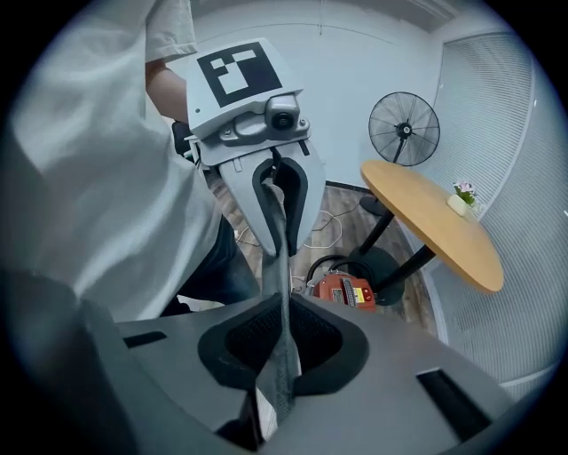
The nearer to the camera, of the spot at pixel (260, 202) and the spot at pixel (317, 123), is the spot at pixel (260, 202).
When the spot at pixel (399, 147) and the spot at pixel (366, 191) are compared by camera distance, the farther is the spot at pixel (366, 191).
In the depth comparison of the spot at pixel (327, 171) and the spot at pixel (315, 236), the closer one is the spot at pixel (315, 236).
